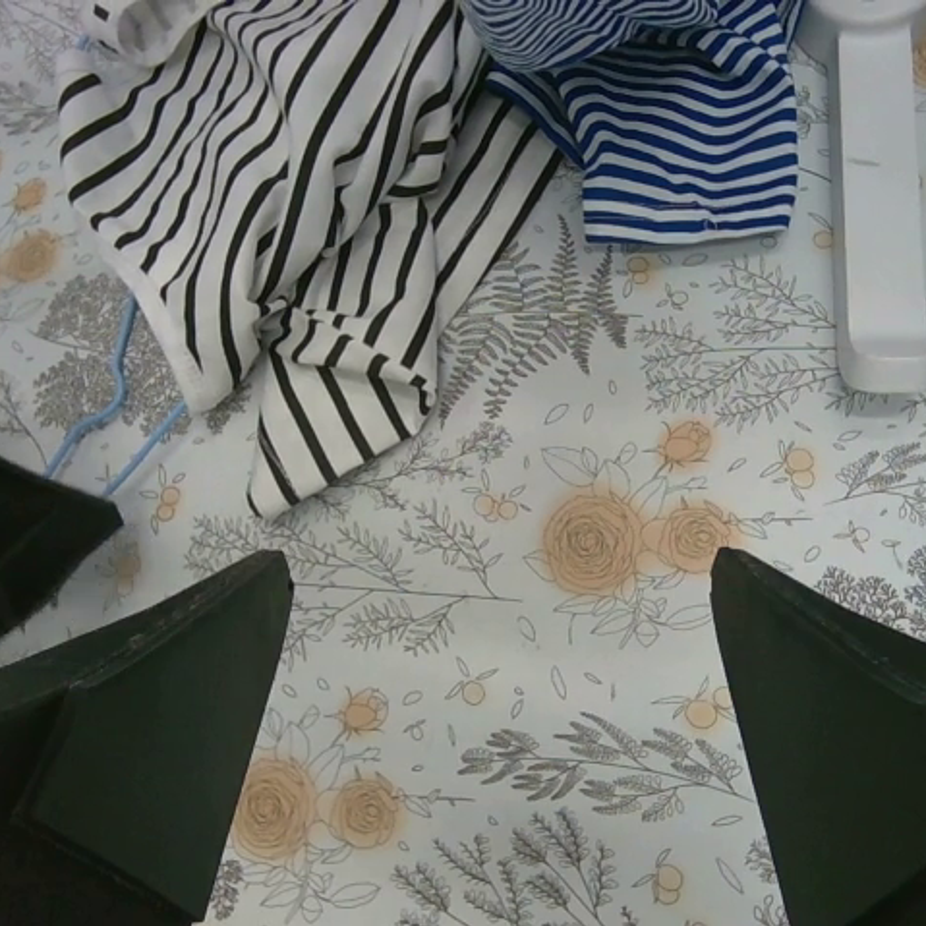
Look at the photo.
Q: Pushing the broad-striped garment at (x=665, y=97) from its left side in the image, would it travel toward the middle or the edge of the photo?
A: the edge
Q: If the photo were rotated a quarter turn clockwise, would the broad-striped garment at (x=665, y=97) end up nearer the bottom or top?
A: bottom
